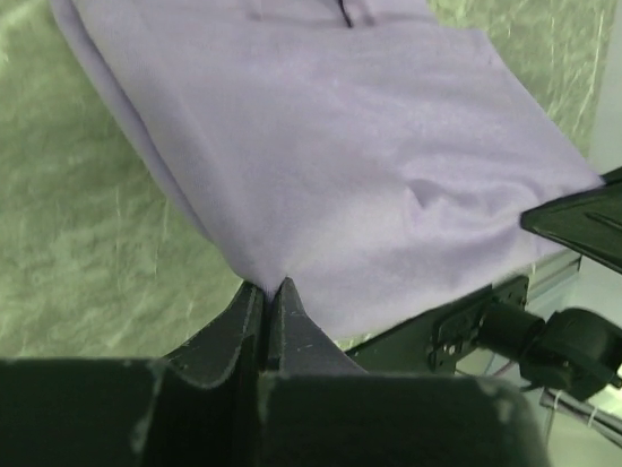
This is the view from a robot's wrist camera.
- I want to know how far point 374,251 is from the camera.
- Looks like 21.3 cm.
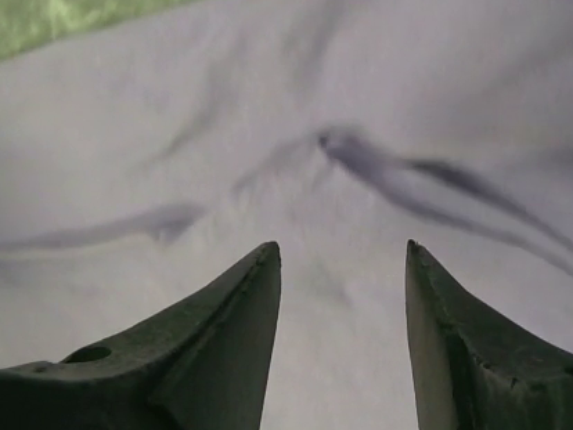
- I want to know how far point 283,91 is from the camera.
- Looks like 21.6 cm.
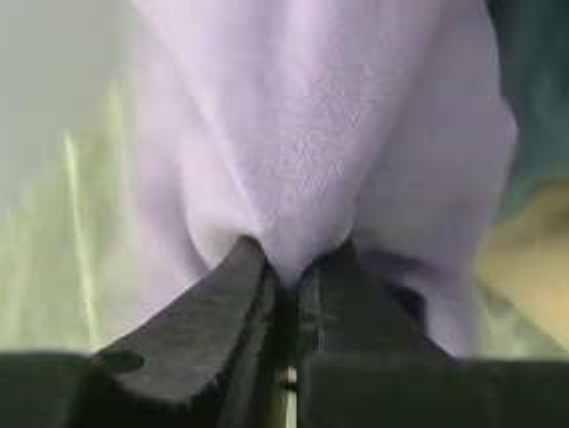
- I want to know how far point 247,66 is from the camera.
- Looks like 13.2 cm.
